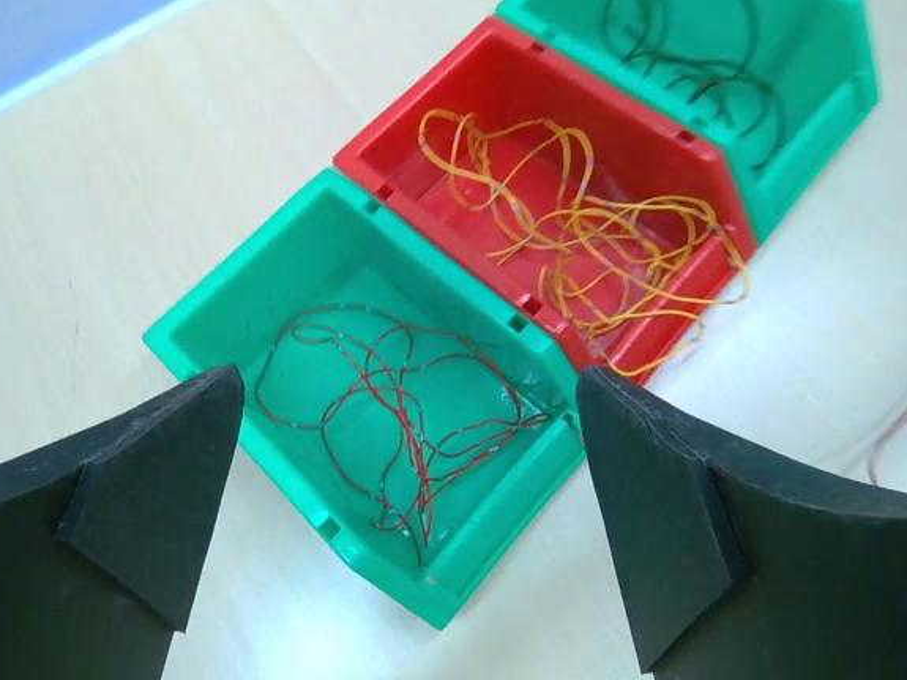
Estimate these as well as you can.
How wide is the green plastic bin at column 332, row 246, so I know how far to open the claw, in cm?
Maybe 11.8 centimetres.

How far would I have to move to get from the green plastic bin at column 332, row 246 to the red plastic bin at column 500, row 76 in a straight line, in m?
That's roughly 0.131 metres.

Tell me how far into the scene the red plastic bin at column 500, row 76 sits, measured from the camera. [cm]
Estimated at 33.7 centimetres.

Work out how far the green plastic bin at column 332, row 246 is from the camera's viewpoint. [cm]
32.9 centimetres.

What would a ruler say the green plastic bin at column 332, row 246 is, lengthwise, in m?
Approximately 0.181 metres.

